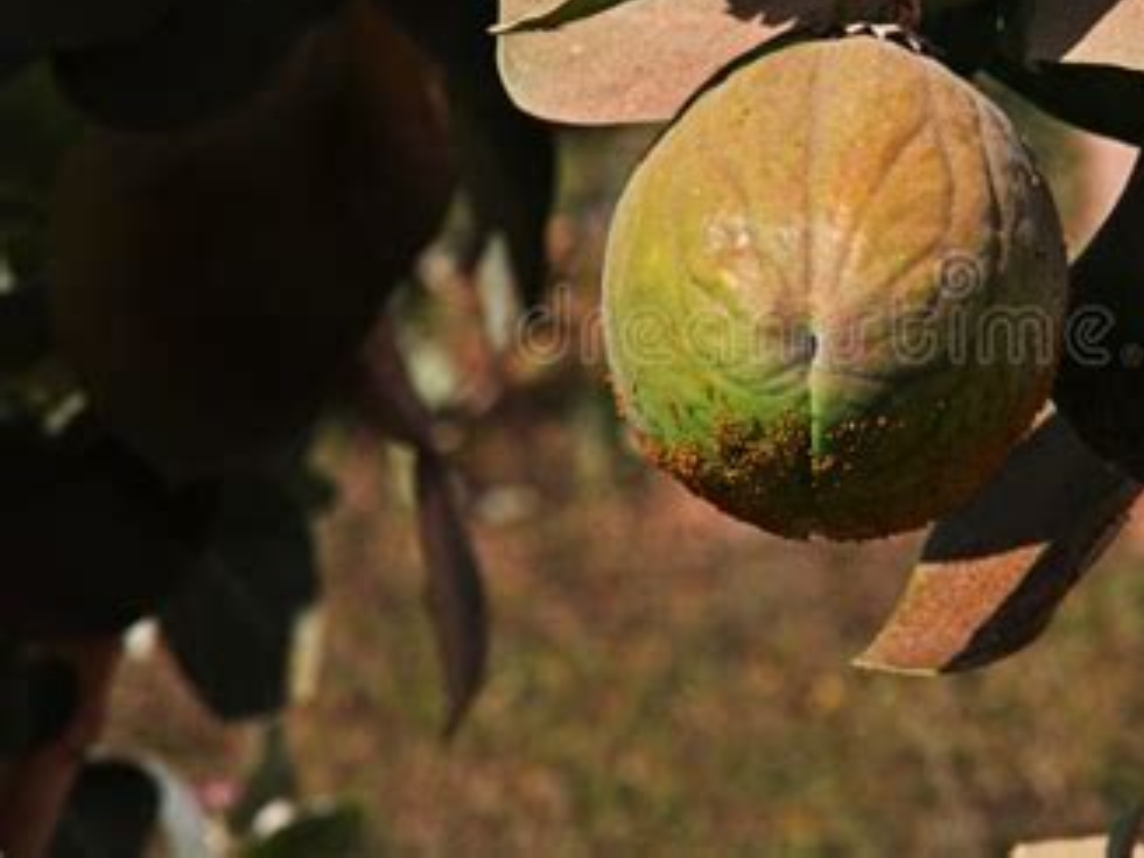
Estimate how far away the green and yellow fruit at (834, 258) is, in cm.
155.0
